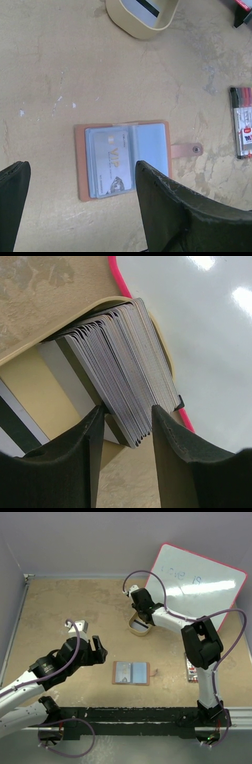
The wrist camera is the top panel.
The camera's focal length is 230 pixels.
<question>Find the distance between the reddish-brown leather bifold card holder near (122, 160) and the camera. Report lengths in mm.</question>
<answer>329 mm</answer>
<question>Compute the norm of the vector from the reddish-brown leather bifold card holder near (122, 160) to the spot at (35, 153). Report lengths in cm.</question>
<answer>12.4 cm</answer>
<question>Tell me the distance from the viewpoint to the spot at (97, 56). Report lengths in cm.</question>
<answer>33.1 cm</answer>
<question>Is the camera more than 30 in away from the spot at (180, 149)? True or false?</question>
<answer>false</answer>
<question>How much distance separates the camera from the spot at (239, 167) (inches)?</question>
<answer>18.7 in</answer>
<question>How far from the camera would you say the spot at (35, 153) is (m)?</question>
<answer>0.275 m</answer>
